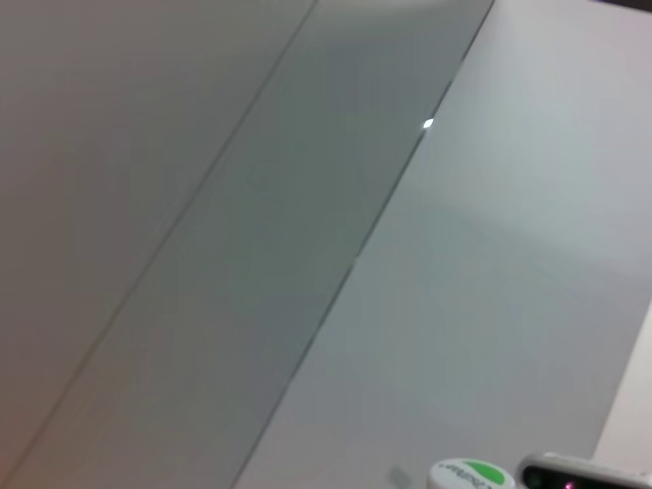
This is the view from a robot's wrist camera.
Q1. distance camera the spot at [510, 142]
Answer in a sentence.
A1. The spot at [510, 142] sits about 986 mm away.

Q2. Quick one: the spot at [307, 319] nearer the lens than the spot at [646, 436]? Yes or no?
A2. yes

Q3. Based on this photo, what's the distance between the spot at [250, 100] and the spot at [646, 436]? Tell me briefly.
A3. Around 2039 mm, point to point.

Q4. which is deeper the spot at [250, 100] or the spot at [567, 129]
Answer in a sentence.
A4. The spot at [567, 129] is the farther one.

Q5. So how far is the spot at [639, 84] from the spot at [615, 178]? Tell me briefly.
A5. About 173 mm, straight-line.

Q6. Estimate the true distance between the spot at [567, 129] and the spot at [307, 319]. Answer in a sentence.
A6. I'd say 502 mm.

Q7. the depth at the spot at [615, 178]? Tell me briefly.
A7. Roughly 921 mm from the viewpoint.

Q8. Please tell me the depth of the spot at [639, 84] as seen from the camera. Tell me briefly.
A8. 974 mm, roughly.

